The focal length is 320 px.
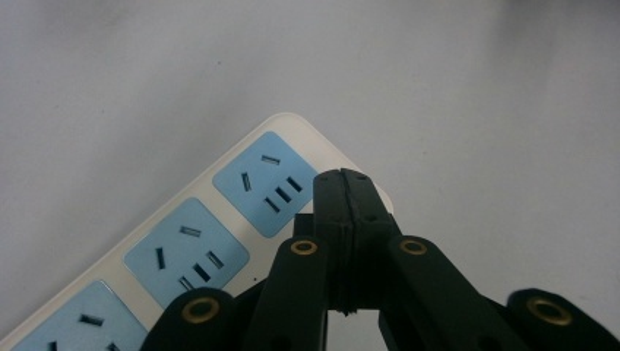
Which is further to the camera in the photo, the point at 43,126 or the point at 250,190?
the point at 43,126

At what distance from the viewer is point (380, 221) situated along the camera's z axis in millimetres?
73

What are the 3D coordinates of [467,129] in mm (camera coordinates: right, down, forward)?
(91, -26, 181)

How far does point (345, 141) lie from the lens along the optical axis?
17.0 centimetres

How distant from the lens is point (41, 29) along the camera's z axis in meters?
0.172

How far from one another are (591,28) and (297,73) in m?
0.216

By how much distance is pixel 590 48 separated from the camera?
216 millimetres

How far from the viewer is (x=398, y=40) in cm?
19.8

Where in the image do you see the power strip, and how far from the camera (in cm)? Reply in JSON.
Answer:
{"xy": [196, 242], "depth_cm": 11.6}

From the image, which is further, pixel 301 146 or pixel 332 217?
pixel 301 146

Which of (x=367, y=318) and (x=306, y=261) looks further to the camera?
(x=367, y=318)

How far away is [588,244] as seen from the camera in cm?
16.6

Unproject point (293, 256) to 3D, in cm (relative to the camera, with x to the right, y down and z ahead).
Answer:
(-0.3, 1.6, 6.3)

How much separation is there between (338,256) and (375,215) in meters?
0.013

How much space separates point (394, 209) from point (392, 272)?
10.0 centimetres

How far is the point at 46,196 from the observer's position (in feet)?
0.471

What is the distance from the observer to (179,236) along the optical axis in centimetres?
11.6

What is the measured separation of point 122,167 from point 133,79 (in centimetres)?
5.0
